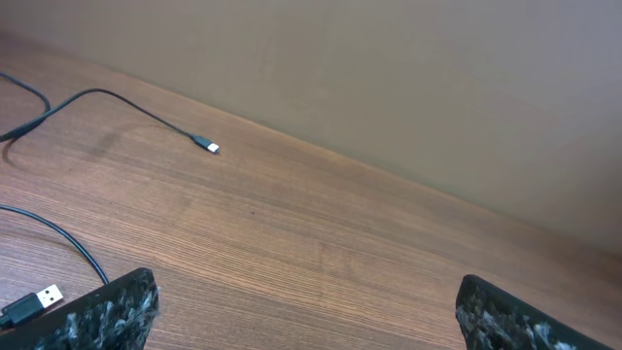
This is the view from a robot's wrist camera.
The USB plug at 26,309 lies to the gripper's left.
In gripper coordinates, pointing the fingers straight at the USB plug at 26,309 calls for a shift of 19.0 centimetres to the left and 10.1 centimetres down.
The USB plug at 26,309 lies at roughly 20.9 centimetres from the camera.
